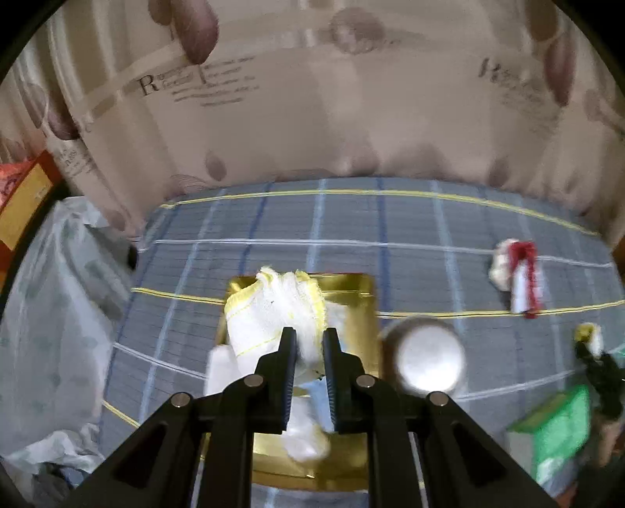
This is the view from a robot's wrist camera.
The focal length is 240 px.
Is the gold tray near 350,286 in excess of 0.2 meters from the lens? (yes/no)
yes
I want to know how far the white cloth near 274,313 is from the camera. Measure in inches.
5.8 inches
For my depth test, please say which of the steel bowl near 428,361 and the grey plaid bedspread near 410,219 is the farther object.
the grey plaid bedspread
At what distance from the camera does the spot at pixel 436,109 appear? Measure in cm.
27.3 centimeters
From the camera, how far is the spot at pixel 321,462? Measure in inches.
7.8 inches
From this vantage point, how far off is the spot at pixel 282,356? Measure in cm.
9.6 centimeters
